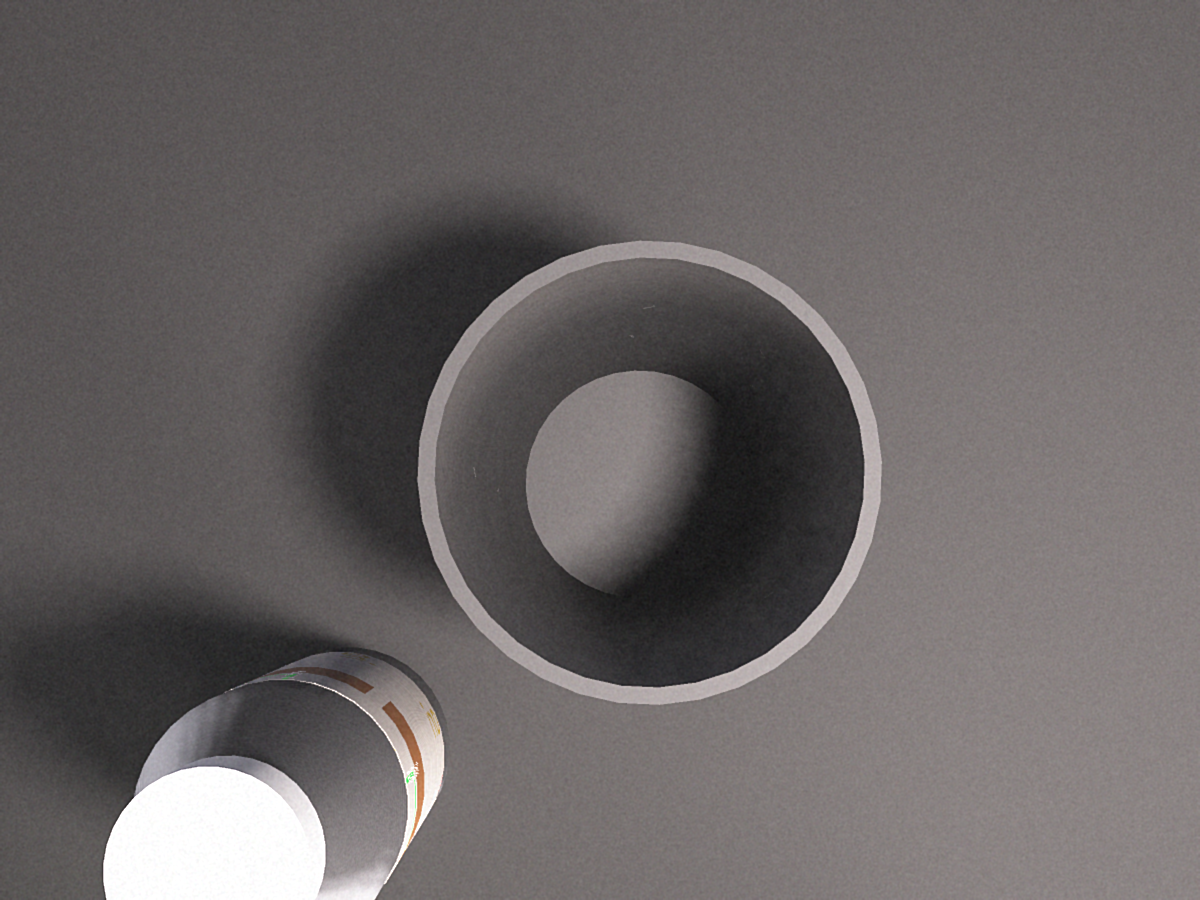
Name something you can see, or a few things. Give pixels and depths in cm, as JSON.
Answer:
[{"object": "bottle", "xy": [286, 787], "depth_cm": 26.0}]

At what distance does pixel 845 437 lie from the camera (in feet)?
1.039

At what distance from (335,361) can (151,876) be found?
0.548ft

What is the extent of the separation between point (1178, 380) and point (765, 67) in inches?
4.66

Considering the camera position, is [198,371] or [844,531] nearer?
[844,531]

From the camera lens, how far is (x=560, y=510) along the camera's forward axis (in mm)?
392

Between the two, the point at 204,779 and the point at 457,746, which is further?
the point at 457,746

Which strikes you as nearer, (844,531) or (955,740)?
(844,531)

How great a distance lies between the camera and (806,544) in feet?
1.100

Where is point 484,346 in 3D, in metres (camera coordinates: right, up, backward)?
(-0.021, 0.019, -0.313)

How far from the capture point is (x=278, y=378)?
0.398m

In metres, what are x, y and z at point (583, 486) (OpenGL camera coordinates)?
(-0.004, -0.008, -0.393)

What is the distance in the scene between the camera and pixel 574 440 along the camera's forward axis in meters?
0.393

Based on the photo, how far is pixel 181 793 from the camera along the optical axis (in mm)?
253

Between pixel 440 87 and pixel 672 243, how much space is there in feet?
0.376

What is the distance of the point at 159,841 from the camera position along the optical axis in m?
0.253

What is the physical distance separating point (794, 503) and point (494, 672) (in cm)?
8.5

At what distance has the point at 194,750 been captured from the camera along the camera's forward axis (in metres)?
0.278
